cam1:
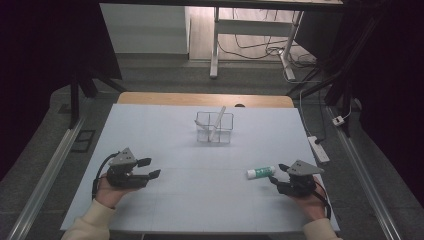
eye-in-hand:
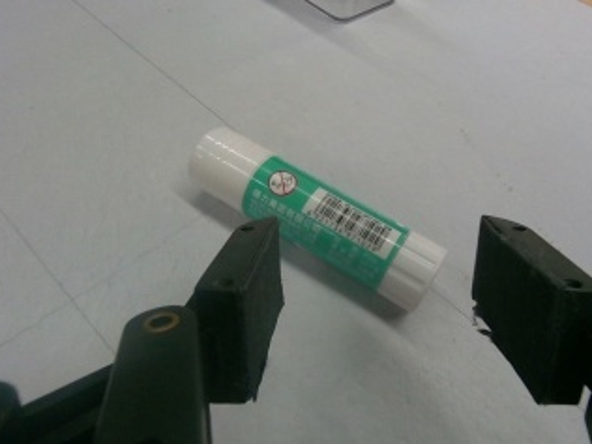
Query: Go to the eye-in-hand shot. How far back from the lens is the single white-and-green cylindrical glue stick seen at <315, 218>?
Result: about 5.4 in
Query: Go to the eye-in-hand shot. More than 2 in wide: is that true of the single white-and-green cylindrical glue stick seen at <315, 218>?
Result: no
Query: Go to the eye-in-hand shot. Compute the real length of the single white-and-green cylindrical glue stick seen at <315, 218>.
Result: about 3.8 in
